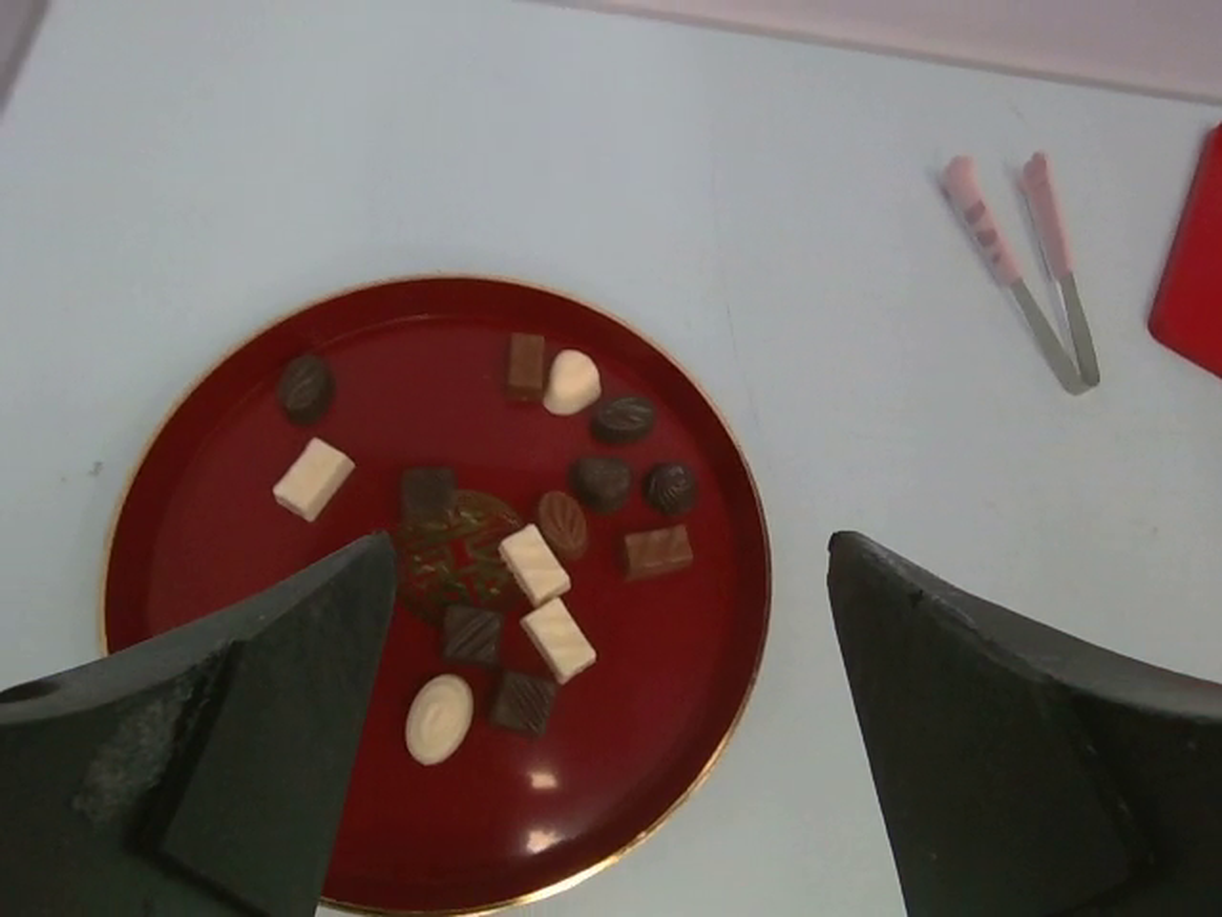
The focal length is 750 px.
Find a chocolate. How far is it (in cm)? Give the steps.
Position in the image: (535, 566)
Endpoints: (513, 535), (555, 597)
Size in the image = √((555 - 513)² + (597 - 535)²) = 75 px
Real size ≈ 3.6 cm
Distance = focal length · real size / size in the image = 750 · 3.6 / 75 = 36.0 cm
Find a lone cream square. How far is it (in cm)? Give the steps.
Position in the image: (314, 478)
Endpoints: (288, 510), (337, 449)
Size in the image = √((337 - 288)² + (510 - 449)²) = 78 px
Real size ≈ 3.6 cm
Distance = focal length · real size / size in the image = 750 · 3.6 / 78 = 34.6 cm
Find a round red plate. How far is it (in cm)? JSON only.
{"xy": [210, 593], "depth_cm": 34.1}
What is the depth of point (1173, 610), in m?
0.419
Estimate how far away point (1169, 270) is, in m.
0.520
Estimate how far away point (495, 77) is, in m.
0.497
